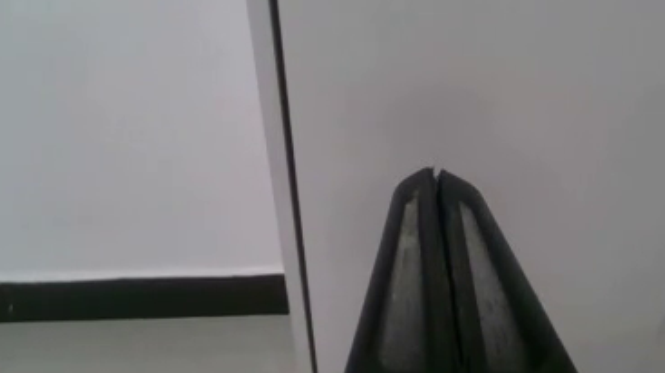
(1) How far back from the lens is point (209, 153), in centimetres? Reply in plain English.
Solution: Around 62.7cm.
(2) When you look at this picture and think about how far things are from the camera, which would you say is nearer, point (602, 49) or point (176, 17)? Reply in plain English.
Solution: It's point (602, 49).
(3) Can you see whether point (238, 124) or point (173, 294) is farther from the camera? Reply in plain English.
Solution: The farther one is point (173, 294).
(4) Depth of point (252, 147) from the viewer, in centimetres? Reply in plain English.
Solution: It's about 62.0cm away.
